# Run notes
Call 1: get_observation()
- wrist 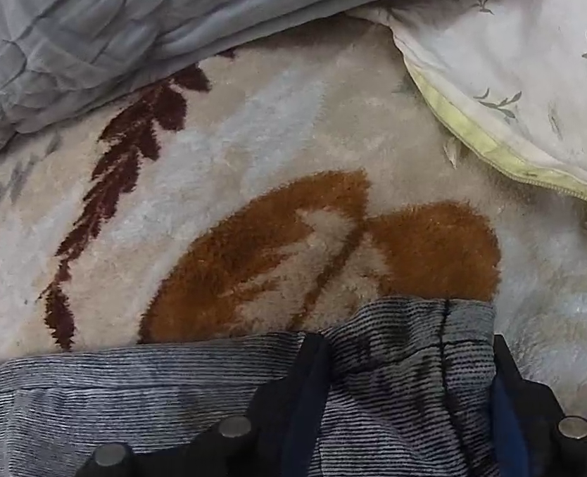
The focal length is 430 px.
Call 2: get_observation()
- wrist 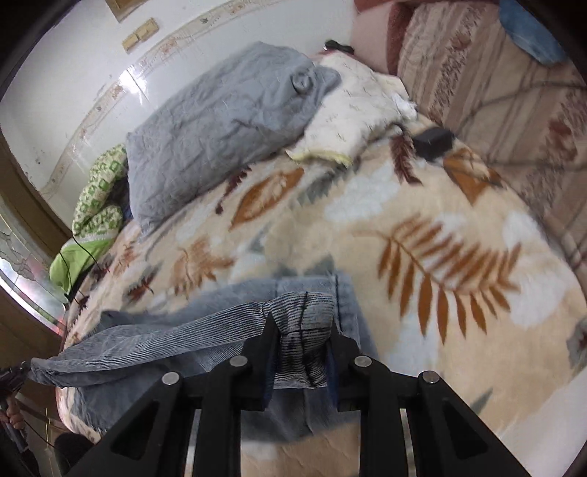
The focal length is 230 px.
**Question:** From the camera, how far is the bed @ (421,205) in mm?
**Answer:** 235

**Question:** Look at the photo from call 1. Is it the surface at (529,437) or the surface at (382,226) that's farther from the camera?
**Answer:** surface at (382,226)

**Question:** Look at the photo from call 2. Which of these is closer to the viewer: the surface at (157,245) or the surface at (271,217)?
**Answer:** surface at (271,217)

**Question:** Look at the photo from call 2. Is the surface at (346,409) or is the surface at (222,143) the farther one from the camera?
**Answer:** surface at (222,143)

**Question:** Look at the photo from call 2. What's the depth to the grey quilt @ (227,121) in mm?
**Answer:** 396

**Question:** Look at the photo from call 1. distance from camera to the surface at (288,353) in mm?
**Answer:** 130

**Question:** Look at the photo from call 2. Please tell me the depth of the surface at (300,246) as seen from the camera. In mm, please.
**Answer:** 275

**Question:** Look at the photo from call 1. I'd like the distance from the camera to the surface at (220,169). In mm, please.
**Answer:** 171

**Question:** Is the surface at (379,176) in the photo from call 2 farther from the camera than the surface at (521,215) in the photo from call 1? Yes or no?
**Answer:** Yes.

